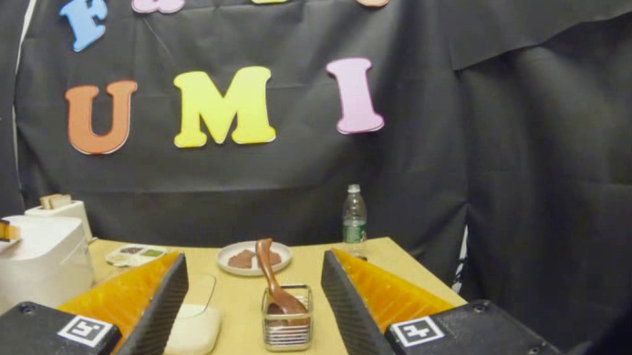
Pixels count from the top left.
the surface at column 274, row 284 camera range	426 millimeters
the surface at column 232, row 35 depth value	873 millimeters
the surface at column 40, row 258 observed depth	263 millimeters
the surface at column 40, row 258 to the surface at column 175, row 216 straight line	632 millimeters
